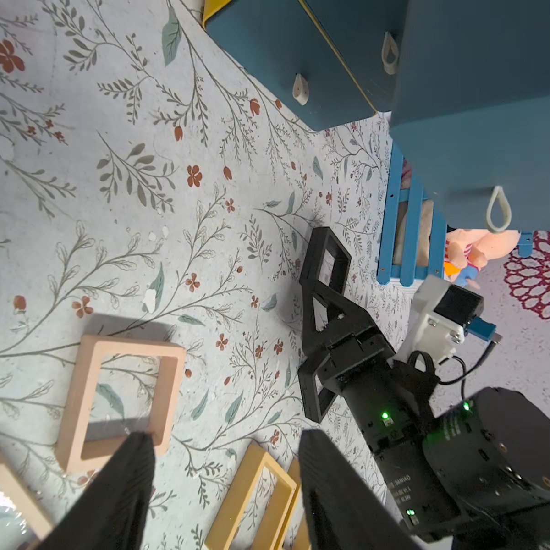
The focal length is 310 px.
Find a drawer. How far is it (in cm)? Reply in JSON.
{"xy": [266, 33], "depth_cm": 23.3}
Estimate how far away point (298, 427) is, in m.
0.364
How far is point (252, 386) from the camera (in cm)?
29.9
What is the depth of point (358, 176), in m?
0.440
